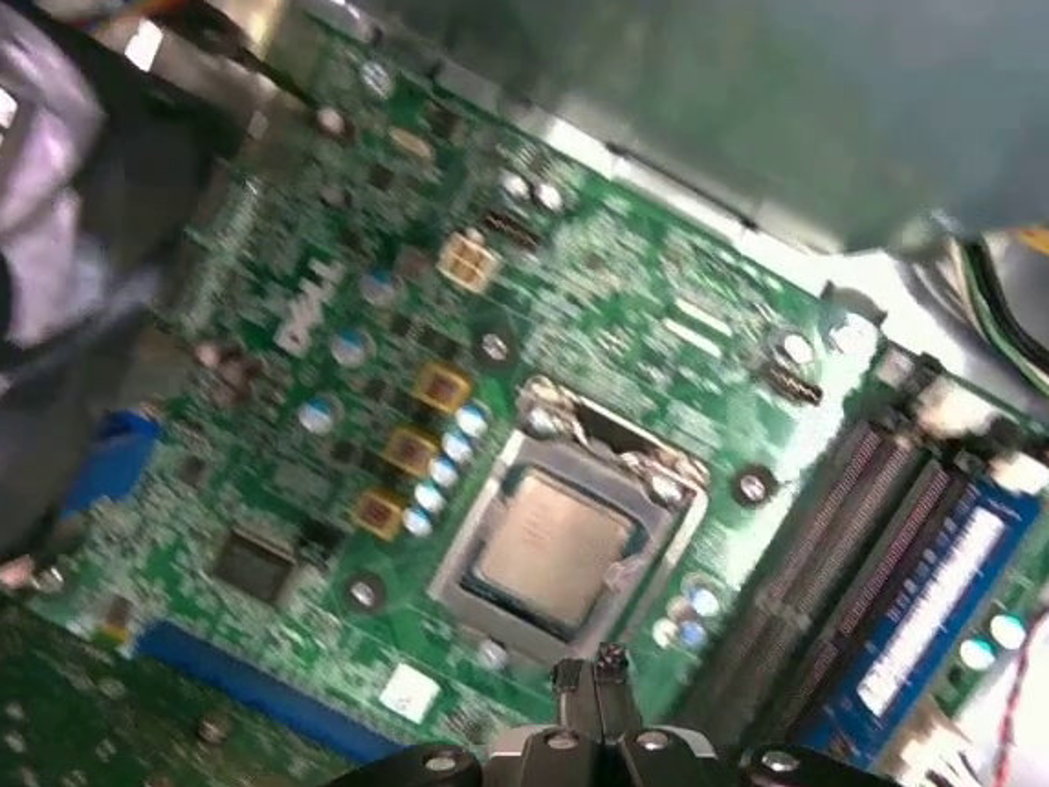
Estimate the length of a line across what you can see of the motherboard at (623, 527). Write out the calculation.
Actual size ≈ 23.4 cm
Opposite edges: (170, 310), (967, 692)
Size in the image = √((967 - 170)² + (692 - 310)²) = 884 px
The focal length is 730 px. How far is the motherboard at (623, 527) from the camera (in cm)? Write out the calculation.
Distance = focal length × actual size / size in the image = 730 × 23.4 / 884 = 19.3 cm
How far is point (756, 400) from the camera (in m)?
0.185
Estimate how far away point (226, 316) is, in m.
0.187
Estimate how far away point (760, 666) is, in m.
0.190
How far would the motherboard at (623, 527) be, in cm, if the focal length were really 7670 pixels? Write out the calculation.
Distance = focal length × actual size / size in the image = 7670 × 23.4 / 884 = 203.0 cm
